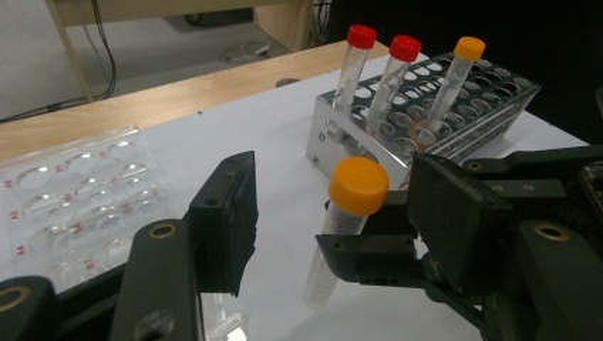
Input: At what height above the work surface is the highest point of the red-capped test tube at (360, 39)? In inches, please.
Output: 5.3 in
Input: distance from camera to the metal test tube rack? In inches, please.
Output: 12.2 in
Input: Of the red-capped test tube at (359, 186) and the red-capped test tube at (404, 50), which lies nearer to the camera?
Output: the red-capped test tube at (359, 186)
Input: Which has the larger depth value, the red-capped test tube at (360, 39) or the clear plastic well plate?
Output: the red-capped test tube
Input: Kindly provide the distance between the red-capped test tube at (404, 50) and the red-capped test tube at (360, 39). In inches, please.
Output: 1.3 in
